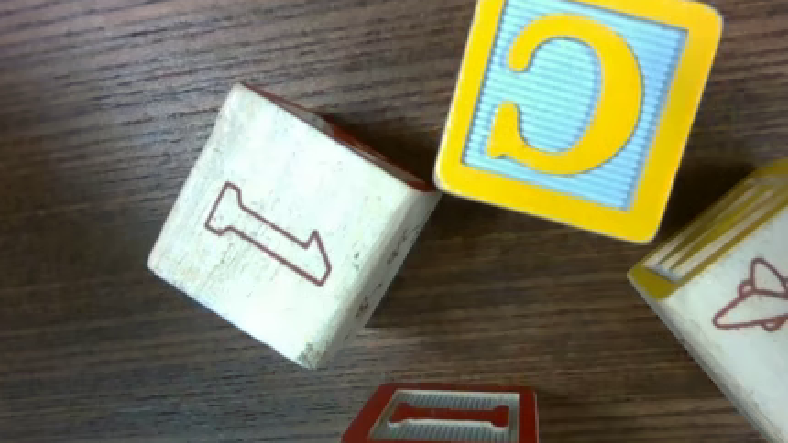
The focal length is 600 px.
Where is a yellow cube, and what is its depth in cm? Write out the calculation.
Location: (591, 50)
Endpoints: (462, 67), (690, 129)
Size in the image = sqrt((690 - 462)^2 + (129 - 67)^2) = 236 px
Actual size: about 2.9 cm
Depth = focal length * actual size / size in the image = 600 * 2.9 / 236 = 7.4 cm
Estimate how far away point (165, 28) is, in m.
0.110
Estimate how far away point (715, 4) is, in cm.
9.7
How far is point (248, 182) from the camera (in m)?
0.081
